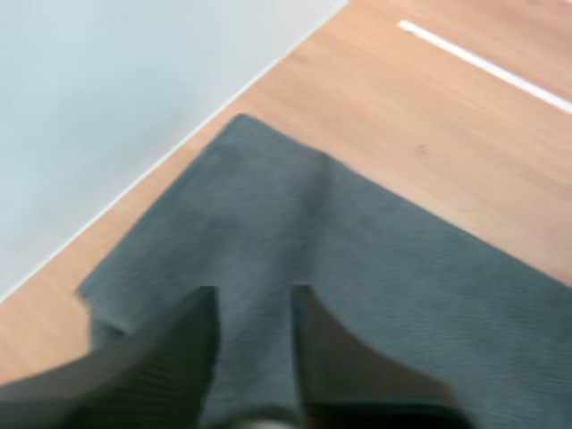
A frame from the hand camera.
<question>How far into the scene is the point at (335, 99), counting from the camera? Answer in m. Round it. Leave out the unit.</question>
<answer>0.30</answer>
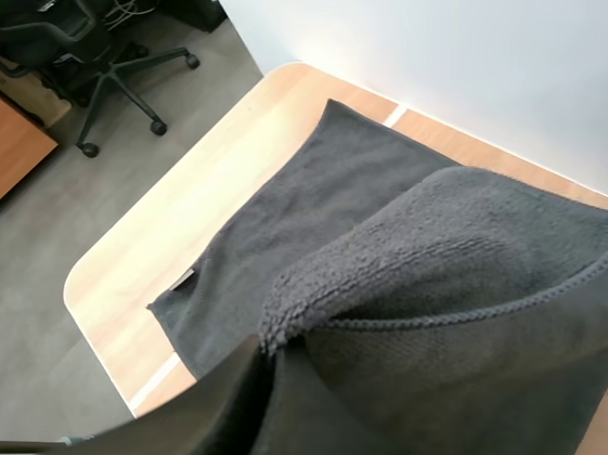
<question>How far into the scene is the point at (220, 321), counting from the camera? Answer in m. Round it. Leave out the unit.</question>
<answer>0.44</answer>
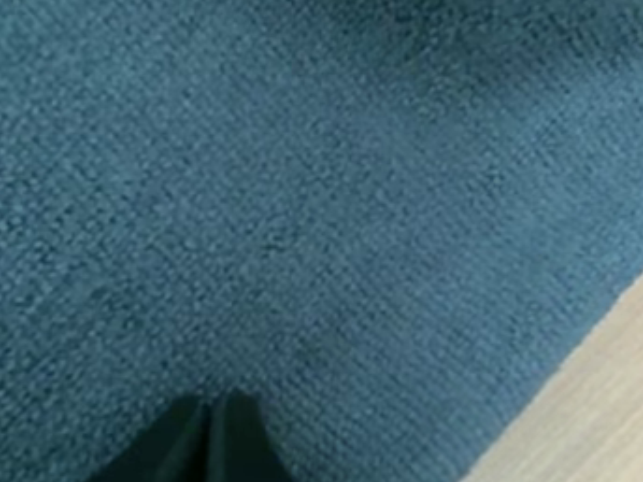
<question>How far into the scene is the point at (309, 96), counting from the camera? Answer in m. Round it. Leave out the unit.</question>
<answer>0.12</answer>
